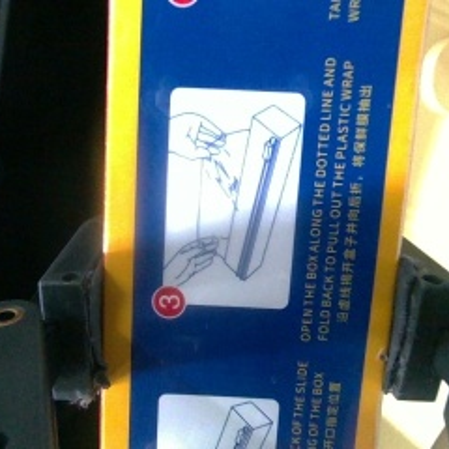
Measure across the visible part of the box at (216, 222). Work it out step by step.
Physical size ≈ 5.6 cm
Edges: (105, 220), (399, 226)
Size in pixels = sqrt((399 - 105)^2 + (226 - 220)^2) = 294 px
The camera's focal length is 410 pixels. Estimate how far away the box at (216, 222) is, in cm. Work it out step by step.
Distance = focal length * physical size / size in pixels = 410 * 5.6 / 294 = 7.8 cm
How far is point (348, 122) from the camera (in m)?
0.075
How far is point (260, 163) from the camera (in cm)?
7.6
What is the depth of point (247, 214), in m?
0.078
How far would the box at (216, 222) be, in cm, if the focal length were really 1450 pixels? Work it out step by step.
Distance = focal length * physical size / size in pixels = 1450 * 5.6 / 294 = 27.6 cm
